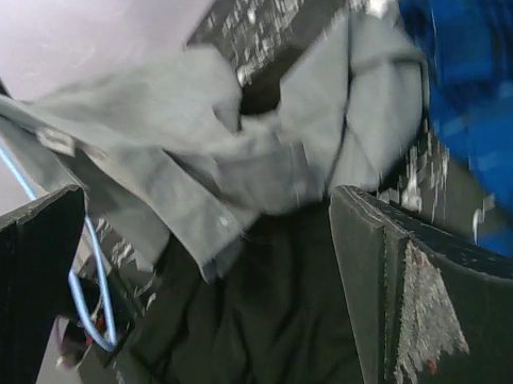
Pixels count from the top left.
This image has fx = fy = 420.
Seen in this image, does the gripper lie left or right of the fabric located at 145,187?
right
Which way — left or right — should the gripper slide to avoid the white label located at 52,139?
right
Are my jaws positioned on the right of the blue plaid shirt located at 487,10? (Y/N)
N
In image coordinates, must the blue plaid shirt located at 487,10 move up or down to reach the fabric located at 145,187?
down
